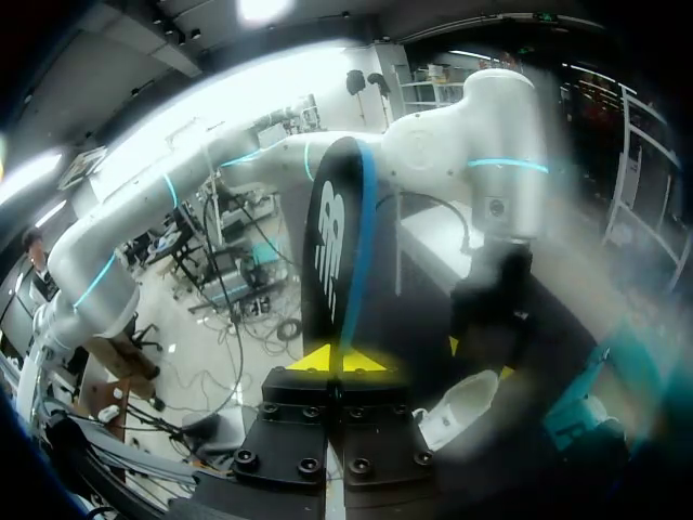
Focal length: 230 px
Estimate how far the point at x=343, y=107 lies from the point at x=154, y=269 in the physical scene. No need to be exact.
Around 4.7 metres.
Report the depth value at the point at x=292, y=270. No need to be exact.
That's 2.0 metres.
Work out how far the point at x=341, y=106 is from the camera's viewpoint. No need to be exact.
Maybe 3.8 metres.
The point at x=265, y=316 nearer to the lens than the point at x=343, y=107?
Yes
